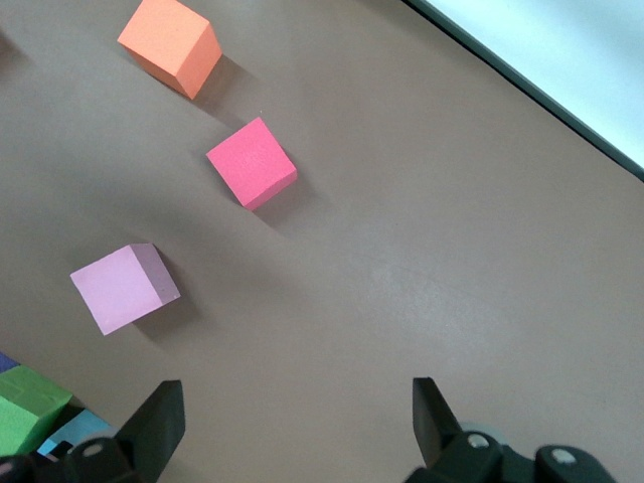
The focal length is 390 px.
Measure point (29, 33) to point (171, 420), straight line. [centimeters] 45.5 cm
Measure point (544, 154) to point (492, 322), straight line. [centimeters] 20.0 cm
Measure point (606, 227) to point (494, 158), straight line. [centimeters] 15.5 cm
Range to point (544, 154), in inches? 17.3 in
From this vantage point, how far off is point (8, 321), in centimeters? 39.7 cm
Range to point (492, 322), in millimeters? 434 mm
